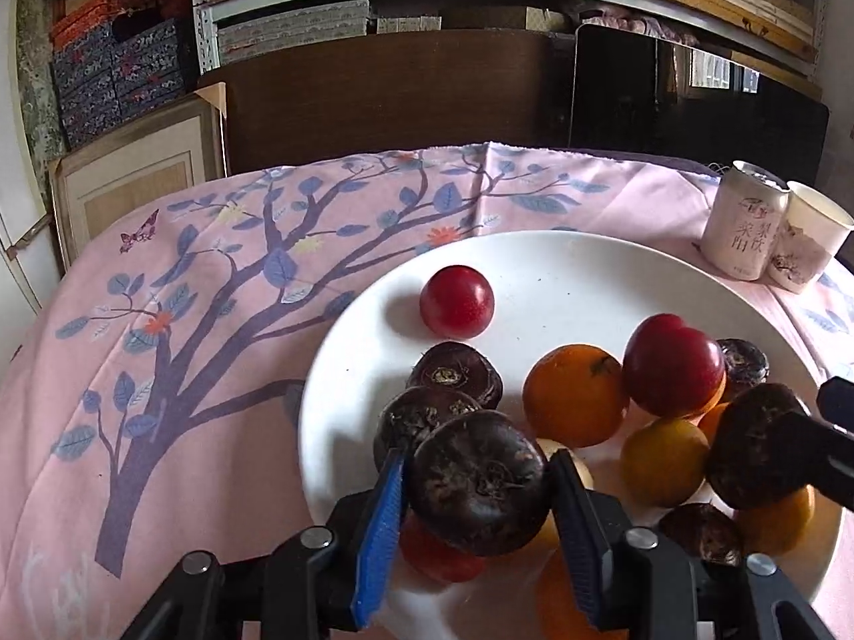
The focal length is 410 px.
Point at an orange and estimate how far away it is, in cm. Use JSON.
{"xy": [574, 392], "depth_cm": 15.5}
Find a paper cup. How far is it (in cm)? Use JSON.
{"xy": [815, 226], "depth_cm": 23.2}
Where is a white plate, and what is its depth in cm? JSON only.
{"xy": [563, 286], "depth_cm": 25.0}
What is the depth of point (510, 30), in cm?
75.0
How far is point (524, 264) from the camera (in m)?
0.246
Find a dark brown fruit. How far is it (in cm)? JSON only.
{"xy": [477, 491], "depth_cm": 10.4}
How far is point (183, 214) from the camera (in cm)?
33.0
